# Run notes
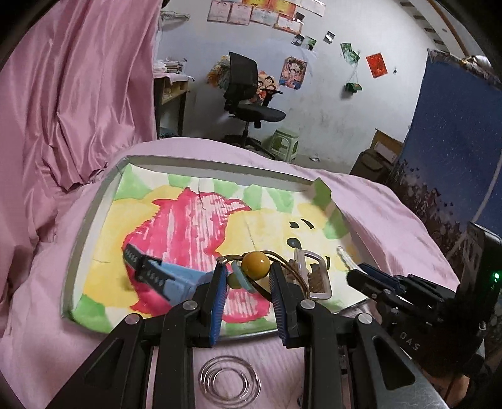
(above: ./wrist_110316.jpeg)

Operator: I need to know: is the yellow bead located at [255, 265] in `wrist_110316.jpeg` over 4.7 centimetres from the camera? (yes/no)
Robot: yes
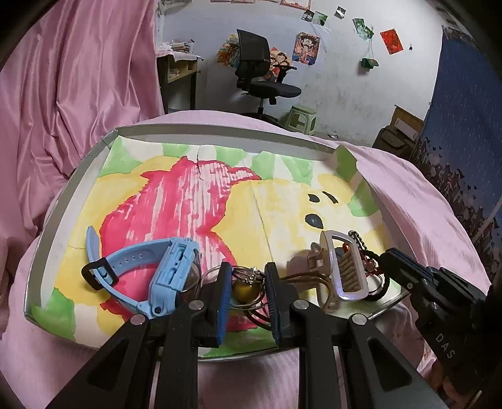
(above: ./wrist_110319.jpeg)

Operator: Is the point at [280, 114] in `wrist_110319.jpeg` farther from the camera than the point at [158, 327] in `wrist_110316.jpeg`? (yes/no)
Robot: yes
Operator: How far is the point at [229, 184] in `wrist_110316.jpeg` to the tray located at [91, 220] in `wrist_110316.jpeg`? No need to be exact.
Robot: around 21 centimetres
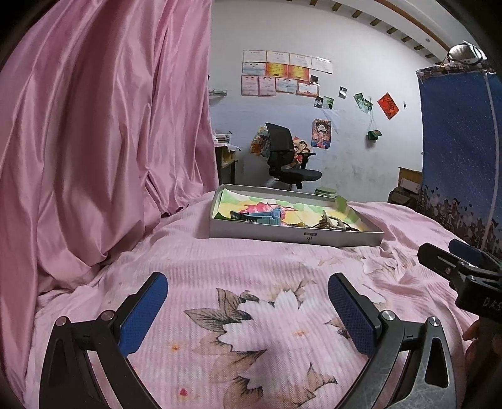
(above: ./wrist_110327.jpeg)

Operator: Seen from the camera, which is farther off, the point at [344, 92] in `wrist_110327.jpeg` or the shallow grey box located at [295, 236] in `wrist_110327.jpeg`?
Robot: the point at [344, 92] in `wrist_110327.jpeg`
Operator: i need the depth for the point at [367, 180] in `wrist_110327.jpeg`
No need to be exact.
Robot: around 219 centimetres
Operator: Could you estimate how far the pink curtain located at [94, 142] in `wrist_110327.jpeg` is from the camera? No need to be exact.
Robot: around 29 centimetres
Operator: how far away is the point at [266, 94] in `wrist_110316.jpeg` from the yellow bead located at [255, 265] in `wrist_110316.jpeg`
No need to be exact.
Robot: around 199 centimetres
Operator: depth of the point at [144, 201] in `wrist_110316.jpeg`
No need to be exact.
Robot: around 23 centimetres
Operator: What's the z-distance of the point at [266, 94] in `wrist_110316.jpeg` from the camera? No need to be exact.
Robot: around 164 centimetres
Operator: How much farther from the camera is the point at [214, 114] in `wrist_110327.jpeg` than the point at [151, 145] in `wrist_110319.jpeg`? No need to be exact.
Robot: 180 centimetres
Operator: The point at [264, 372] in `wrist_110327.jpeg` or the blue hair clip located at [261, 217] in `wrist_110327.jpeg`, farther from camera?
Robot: the blue hair clip located at [261, 217] in `wrist_110327.jpeg`
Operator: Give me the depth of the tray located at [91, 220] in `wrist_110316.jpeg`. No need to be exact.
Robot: around 15 centimetres
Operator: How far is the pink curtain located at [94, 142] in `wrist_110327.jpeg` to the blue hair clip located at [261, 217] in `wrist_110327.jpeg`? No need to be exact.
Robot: around 39 centimetres
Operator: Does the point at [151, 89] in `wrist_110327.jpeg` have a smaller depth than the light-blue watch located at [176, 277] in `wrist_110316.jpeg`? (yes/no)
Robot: no
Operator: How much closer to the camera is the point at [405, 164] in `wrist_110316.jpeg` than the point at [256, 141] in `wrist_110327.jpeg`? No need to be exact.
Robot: 114 centimetres
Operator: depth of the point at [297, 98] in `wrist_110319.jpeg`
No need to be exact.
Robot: around 170 centimetres
